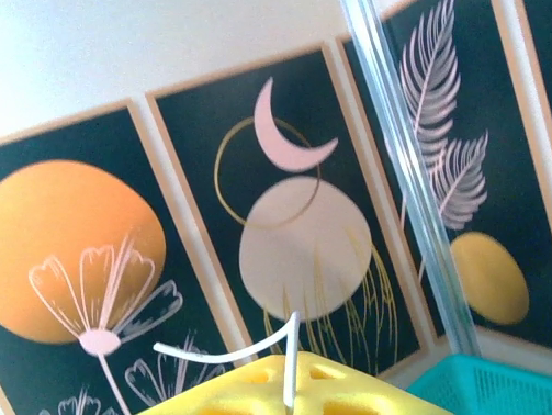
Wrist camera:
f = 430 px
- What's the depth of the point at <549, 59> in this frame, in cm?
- 53.7 centimeters
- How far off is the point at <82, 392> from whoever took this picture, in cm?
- 63.3 centimeters
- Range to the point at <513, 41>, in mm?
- 571 millimeters
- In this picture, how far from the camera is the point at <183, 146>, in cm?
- 68.3 centimeters
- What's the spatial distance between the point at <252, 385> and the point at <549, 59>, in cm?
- 61.5 centimeters
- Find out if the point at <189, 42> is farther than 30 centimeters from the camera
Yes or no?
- Yes
